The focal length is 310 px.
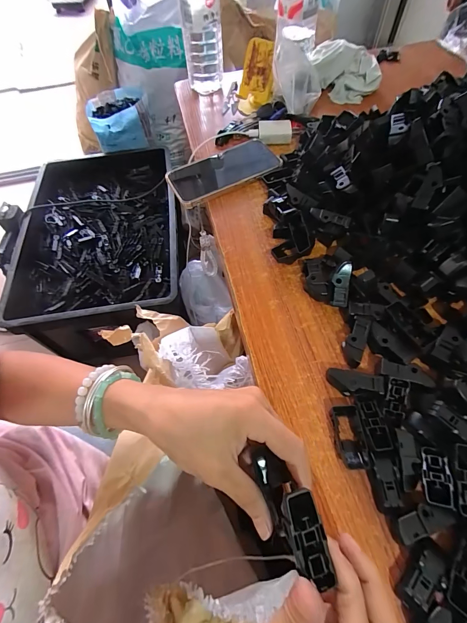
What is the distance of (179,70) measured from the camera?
2.958 ft

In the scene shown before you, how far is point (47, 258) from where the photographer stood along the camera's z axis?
0.825 metres

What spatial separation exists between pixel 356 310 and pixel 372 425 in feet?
0.361

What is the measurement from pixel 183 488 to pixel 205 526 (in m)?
0.059

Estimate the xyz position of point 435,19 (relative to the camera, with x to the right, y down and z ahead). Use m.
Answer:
(0.724, -1.051, 1.038)

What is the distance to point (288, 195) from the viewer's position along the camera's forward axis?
377 millimetres

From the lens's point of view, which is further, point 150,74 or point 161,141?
point 161,141

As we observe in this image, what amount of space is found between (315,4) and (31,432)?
731 millimetres

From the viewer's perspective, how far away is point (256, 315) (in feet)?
1.145

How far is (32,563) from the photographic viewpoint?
0.273 meters

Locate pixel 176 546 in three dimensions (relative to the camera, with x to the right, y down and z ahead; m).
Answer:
(-0.073, 0.293, 0.420)

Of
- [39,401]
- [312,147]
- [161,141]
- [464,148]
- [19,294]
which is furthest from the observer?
[161,141]

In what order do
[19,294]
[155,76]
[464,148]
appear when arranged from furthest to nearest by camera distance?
1. [155,76]
2. [19,294]
3. [464,148]

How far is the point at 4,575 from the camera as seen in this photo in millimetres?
244

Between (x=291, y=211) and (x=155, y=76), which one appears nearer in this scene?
(x=291, y=211)

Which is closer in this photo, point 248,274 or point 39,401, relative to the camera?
point 39,401

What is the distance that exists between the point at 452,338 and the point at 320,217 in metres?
0.180

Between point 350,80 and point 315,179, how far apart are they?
0.968ft

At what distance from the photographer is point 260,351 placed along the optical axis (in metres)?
0.330

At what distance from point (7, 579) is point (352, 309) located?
1.192ft

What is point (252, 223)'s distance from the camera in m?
0.411

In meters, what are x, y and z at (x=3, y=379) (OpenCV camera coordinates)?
(-0.213, 0.061, 0.291)

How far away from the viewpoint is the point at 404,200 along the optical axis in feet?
1.123
